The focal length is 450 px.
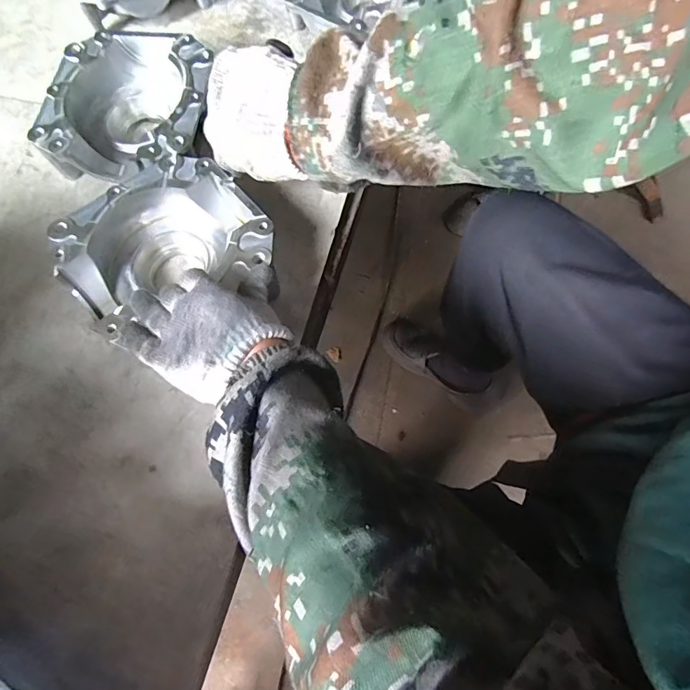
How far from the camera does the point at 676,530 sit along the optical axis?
196mm

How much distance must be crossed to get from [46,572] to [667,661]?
0.414 metres

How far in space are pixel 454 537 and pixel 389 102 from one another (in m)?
0.268

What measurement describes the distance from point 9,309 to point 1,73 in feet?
1.214

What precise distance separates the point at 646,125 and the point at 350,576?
0.271 meters

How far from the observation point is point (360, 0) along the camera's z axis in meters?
0.594

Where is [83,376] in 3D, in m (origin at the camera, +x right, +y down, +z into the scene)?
(-0.250, 0.030, 0.425)

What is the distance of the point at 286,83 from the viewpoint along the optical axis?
12.46 inches

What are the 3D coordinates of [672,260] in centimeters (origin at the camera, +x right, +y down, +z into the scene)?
(76.6, -19.8, 104.3)

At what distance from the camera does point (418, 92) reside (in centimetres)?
27.4

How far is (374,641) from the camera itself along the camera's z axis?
17.7 cm

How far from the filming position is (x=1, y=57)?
0.603m

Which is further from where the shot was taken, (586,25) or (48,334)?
(48,334)

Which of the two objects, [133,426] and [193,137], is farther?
[193,137]

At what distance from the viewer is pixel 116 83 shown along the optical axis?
0.528 m

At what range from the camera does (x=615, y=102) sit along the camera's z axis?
0.807 feet

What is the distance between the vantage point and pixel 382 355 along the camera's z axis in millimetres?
903

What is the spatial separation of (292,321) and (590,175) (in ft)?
0.909

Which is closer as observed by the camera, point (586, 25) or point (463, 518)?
point (586, 25)

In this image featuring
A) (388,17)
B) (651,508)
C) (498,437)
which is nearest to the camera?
(651,508)

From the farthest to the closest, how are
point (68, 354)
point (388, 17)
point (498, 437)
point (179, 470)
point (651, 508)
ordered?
point (498, 437)
point (68, 354)
point (179, 470)
point (388, 17)
point (651, 508)

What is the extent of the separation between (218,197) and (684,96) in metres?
0.379

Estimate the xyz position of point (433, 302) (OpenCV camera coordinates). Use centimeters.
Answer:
(19.2, -9.2, 96.9)
